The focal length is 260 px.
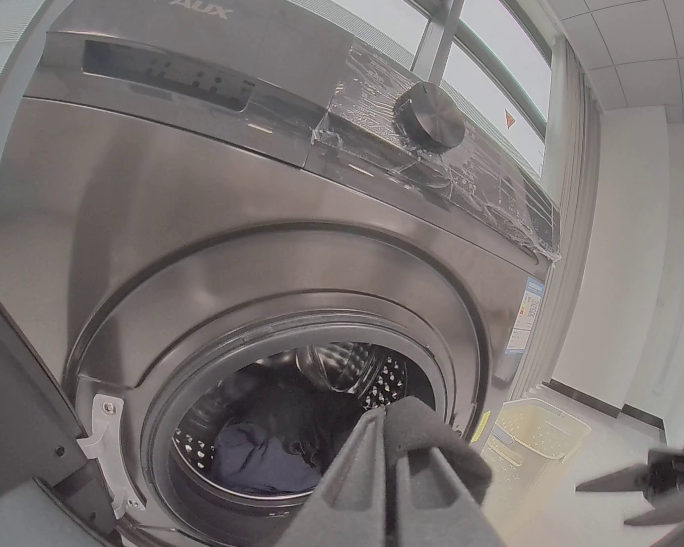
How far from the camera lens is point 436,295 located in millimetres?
229

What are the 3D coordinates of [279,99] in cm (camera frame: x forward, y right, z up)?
(13.7, -4.0, 10.4)

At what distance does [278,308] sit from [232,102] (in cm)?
13.4

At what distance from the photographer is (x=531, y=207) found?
255 mm

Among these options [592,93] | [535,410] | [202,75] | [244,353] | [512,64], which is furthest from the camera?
[592,93]

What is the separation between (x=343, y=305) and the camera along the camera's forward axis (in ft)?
0.65

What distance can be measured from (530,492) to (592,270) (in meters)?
2.19

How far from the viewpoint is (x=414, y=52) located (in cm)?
96.4

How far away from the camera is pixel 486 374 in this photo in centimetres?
28.5

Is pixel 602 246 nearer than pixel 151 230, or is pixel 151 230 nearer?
pixel 151 230

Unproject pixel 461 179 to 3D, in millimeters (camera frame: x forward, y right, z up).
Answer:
(197, 100, 82)

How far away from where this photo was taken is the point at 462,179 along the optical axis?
0.649 feet

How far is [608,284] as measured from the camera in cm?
146.5

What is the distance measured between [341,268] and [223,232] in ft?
0.28

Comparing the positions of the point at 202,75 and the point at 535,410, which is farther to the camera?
the point at 535,410

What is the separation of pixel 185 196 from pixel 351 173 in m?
0.10

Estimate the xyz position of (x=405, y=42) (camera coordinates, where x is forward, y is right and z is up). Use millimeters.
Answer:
(936, 258, 1096)

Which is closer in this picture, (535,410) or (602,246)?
(535,410)

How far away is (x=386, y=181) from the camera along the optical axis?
17.7cm

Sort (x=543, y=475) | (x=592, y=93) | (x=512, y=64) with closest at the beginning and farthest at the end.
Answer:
(x=543, y=475)
(x=512, y=64)
(x=592, y=93)

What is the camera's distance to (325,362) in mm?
520

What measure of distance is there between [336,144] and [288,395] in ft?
1.46

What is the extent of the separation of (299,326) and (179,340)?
0.08 m
